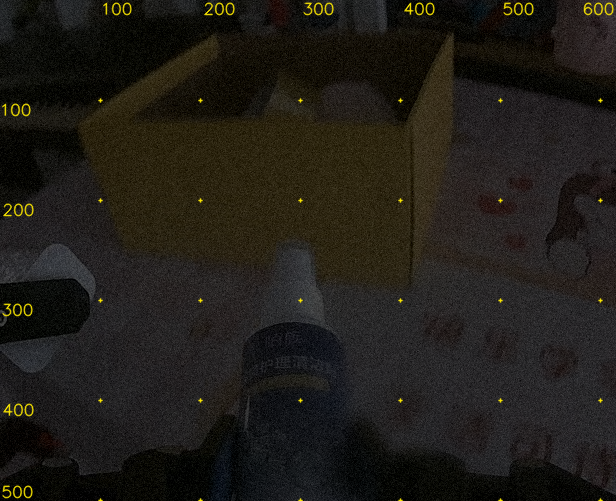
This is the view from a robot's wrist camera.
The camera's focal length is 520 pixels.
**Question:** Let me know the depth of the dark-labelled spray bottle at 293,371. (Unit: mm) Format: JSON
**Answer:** {"result_mm": 129}

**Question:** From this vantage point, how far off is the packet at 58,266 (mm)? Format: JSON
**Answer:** {"result_mm": 165}

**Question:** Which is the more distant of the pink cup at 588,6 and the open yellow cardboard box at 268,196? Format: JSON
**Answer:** {"result": "pink cup"}

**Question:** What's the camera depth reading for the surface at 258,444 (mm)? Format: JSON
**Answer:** {"result_mm": 115}

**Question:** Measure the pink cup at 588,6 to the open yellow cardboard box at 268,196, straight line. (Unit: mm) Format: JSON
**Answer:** {"result_mm": 468}

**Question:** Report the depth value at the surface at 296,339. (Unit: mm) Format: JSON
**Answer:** {"result_mm": 139}

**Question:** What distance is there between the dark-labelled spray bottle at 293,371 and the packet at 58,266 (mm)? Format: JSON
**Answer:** {"result_mm": 93}

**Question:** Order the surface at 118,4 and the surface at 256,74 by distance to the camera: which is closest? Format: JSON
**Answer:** {"result": "surface at 256,74"}

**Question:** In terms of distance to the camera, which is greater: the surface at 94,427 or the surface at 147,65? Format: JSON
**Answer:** {"result": "surface at 147,65"}

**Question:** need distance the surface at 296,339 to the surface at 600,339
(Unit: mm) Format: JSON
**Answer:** {"result_mm": 239}

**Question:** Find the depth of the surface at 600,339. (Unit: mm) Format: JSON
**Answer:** {"result_mm": 286}

